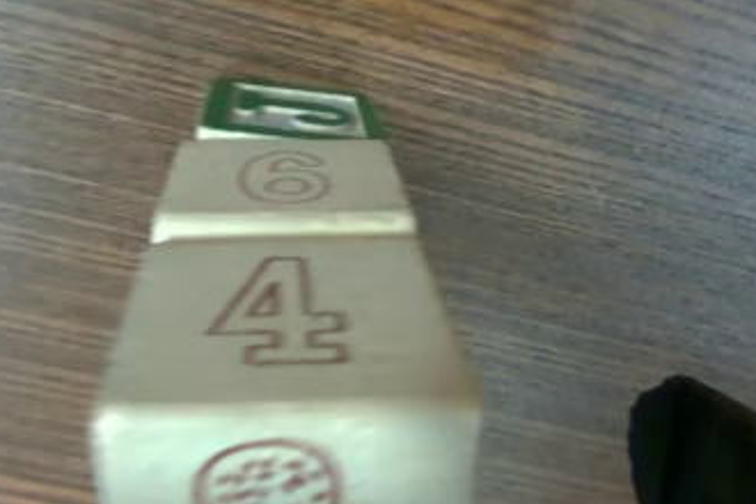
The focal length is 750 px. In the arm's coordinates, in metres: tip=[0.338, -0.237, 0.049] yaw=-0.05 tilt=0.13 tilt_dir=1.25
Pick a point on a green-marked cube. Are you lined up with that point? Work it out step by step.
Green-marked cube: pixel (257, 108)
Where the gripper would land: (289, 226)
Offset right in the picture ≈ -0.005 m
Offset up in the picture ≈ 0.030 m
Picture right, in the arm's axes = (cos(yaw), sin(yaw)) = (cos(-0.05), sin(-0.05)) = (0.999, -0.050)
Picture up, in the arm's axes = (-sin(yaw), cos(yaw)) = (0.050, 0.999)
Move = offset right × picture right + offset up × picture up = -0.005 × (0.999, -0.050) + 0.030 × (0.050, 0.999) = (-0.003, 0.030) m
Goal = tip + move = (0.338, -0.237) + (-0.003, 0.030) = (0.335, -0.207) m
Length of the move = √((-0.003)² + 0.030²) = 0.030 m
Lined up (within 0.02 m)? 0.030 ≥ 0.02, so no
